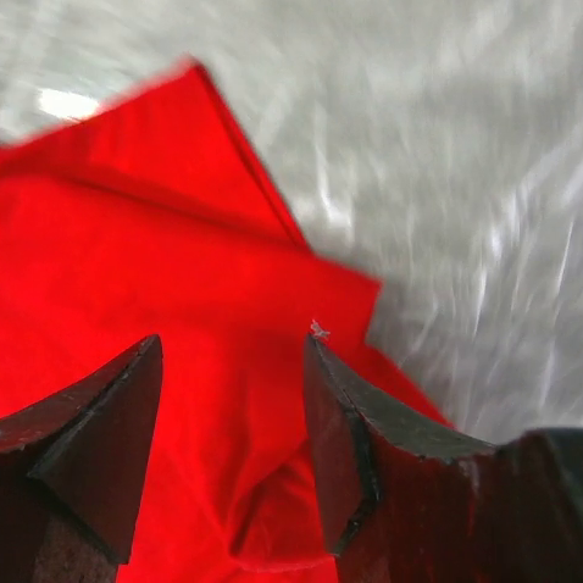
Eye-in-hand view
The gripper must shift which way to line up with the red cloth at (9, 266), left or right? Format: JSON
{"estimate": "left"}
How far does the hand have to reach forward to get level with the red cloth in meters? Format: JSON
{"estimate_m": 0.062}
